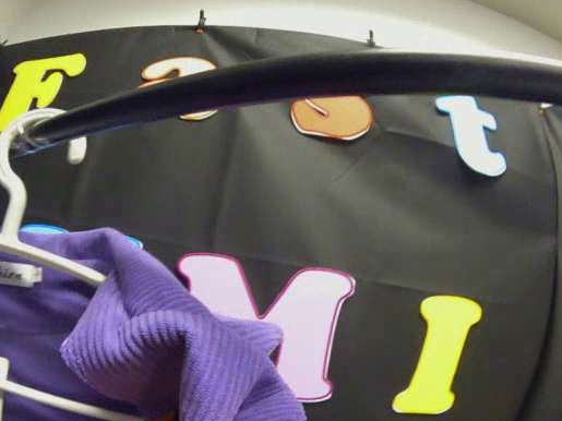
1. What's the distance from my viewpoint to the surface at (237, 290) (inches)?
Estimated at 25.5in.
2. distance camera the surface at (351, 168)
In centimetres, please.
About 74.6cm.
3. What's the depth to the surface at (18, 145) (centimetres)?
That's 16.2cm.
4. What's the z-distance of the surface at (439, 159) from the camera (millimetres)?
About 770mm from the camera.
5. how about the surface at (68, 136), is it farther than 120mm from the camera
yes
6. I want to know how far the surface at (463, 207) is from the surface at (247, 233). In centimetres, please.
49.8cm or so.
